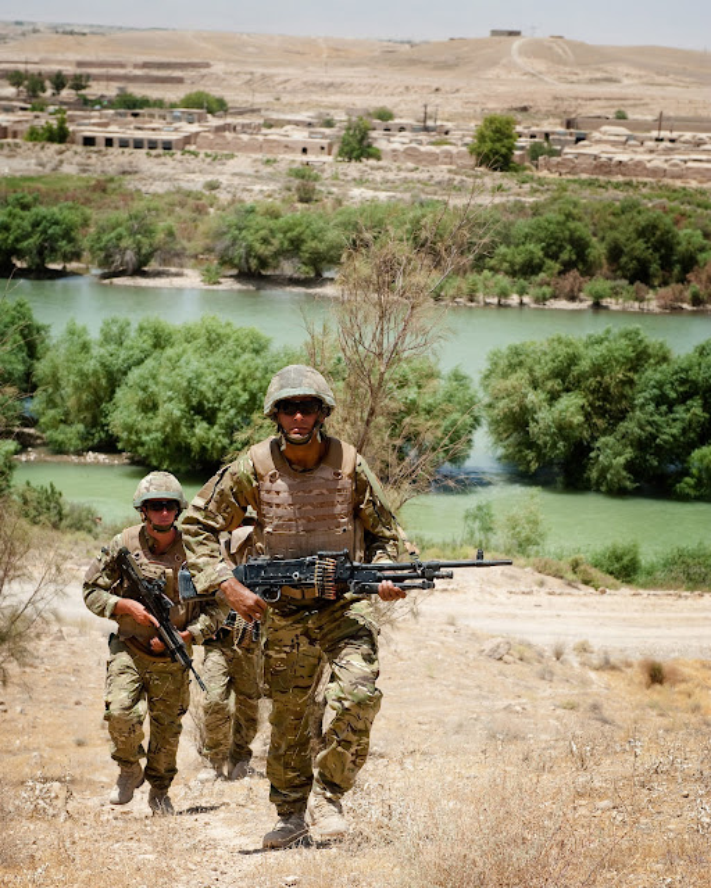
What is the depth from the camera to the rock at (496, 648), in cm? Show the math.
Opposite edges: (483, 650), (510, 650)
Physical size across the line of sight ~ 33.9 cm
Size in pixels = 510 - 483 = 27 px
Focal length ~ 1230 px
Distance from the camera = focal length * physical size / size in pixels = 1230 * 33.9 / 27 = 1544.3 cm
